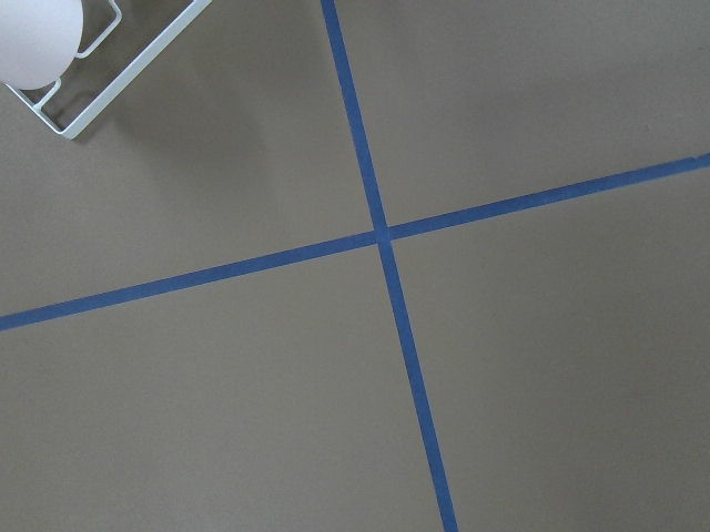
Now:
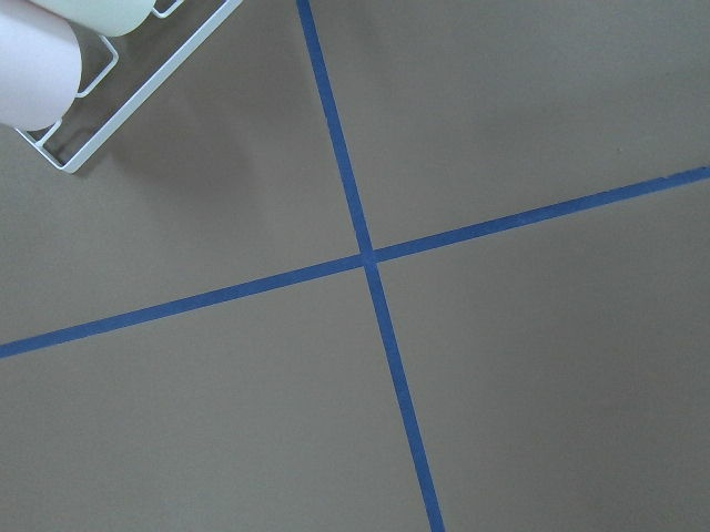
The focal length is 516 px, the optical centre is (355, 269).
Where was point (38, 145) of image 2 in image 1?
[36, 108]
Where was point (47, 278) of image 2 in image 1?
[45, 249]
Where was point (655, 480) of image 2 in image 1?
[671, 470]
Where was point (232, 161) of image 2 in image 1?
[241, 130]
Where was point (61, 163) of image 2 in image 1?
[60, 128]
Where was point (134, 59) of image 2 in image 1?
[138, 19]
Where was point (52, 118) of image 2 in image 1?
[49, 76]
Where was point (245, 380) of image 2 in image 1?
[252, 360]
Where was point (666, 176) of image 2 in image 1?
[695, 156]
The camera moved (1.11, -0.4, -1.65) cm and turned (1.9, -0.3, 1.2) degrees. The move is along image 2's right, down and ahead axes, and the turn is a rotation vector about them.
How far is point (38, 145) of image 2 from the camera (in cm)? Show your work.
Match in image 1: (36, 108)
Lens distortion: small
Corrected for the turn = (36, 108) rotated by (-1.9, 0.3, -1.2) degrees = (40, 134)
Parallax in y = 134 - 145 = -11 px
Pixels from centre = 134 - 269 = -135 px
Depth = (focal length * move down - pixels from centre * move ahead) / parallax = (516 * (-0.4) - (-135) * (-1.65)) / (-11) = (-206.4 - 222.75) / (-11) = -429.15 / (-11) = 39.0 cm
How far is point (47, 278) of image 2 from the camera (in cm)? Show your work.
Match in image 1: (45, 249)
Lens distortion: small
Corrected for the turn = (45, 249) rotated by (-1.9, 0.3, -1.2) degrees = (49, 273)
Parallax in y = 273 - 278 = -5 px, too small to triangulate
Estimated depth ~ 38.7 cm
